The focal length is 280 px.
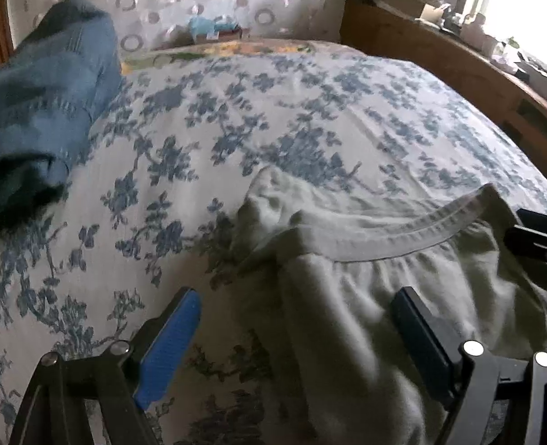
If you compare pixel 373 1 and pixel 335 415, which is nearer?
pixel 335 415

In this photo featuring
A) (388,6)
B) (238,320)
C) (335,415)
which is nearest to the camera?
(335,415)

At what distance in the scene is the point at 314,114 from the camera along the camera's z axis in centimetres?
25.3

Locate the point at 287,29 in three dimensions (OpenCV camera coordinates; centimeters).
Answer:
(7.6, -140.1, 166.4)

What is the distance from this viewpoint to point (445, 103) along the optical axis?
0.324 metres

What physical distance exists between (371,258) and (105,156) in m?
0.214

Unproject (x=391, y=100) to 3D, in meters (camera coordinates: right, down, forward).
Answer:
(0.143, -0.152, 0.297)

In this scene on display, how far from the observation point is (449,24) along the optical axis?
1198 millimetres

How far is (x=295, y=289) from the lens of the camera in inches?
4.63

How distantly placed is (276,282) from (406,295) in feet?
0.212

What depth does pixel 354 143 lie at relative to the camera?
0.227m

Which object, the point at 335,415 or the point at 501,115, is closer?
the point at 335,415

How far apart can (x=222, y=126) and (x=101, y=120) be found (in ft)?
0.444

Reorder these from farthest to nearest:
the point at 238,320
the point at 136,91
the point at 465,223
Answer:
the point at 136,91 > the point at 465,223 > the point at 238,320

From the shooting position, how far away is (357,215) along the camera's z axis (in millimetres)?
167

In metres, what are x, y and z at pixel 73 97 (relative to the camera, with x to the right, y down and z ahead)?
(-0.155, -0.094, 0.156)

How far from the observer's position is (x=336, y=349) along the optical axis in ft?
0.325

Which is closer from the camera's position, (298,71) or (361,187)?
(361,187)

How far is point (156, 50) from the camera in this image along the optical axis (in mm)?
1524

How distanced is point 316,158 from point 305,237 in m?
0.102

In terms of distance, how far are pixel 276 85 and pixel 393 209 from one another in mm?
201

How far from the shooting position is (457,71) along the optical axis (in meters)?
1.091

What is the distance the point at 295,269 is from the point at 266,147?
0.124 metres
